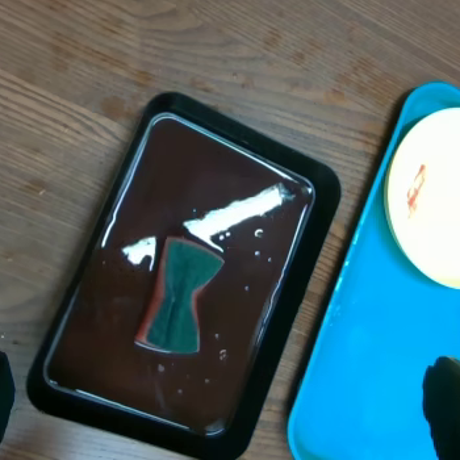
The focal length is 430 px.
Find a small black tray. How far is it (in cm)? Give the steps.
Pixel: (82, 406)
Endpoints: (88, 242), (290, 331)
Span in the image = sqrt((290 - 88)**2 + (331 - 242)**2) = 221 px
True span ~ 19.2 cm
Depth = focal length * true span / span in the image = 430 * 19.2 / 221 = 37.4 cm
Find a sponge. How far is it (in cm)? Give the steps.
Pixel: (189, 263)
Endpoints: (164, 351), (197, 244)
Span in the image = sqrt((197 - 164)**2 + (351 - 244)**2) = 112 px
True span ~ 9.8 cm
Depth = focal length * true span / span in the image = 430 * 9.8 / 112 = 37.6 cm
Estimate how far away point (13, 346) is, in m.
0.347
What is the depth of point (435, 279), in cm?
43.5
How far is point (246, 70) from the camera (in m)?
0.405
